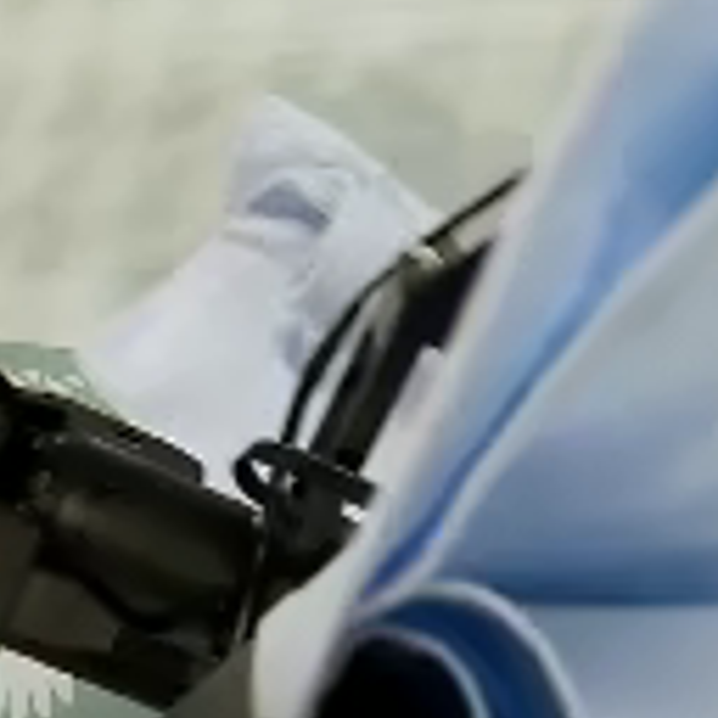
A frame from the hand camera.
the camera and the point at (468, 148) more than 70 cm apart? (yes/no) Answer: no
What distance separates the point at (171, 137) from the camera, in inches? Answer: 26 in
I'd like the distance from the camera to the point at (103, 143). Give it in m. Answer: 0.69 m
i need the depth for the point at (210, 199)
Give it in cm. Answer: 63 cm
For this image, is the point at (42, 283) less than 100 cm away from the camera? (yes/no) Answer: yes
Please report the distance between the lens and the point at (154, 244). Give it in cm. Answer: 64 cm
